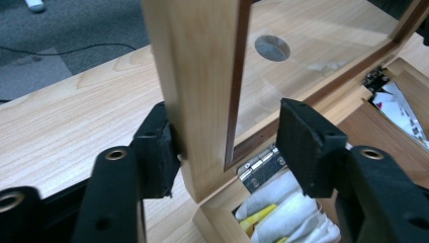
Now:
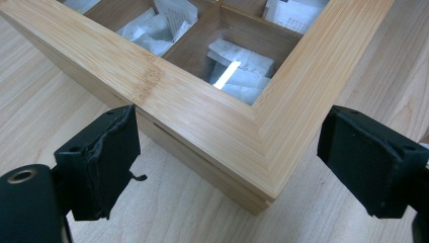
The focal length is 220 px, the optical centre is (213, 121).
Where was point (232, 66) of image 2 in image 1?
out of view
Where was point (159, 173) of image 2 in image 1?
out of view
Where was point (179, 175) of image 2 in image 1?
out of view
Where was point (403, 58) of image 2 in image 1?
out of view
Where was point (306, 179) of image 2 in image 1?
out of view
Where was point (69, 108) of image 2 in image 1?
out of view
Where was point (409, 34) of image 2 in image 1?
out of view
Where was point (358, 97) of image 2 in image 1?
out of view
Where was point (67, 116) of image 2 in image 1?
out of view
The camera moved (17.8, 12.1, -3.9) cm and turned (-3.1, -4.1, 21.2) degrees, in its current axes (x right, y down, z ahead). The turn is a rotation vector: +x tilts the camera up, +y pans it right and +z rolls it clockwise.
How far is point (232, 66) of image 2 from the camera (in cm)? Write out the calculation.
In image 1: out of view, so can't triangulate
Estimated depth: about 13.4 cm
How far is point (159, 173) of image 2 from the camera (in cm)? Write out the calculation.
In image 1: out of view, so can't triangulate
Estimated depth: about 16.5 cm
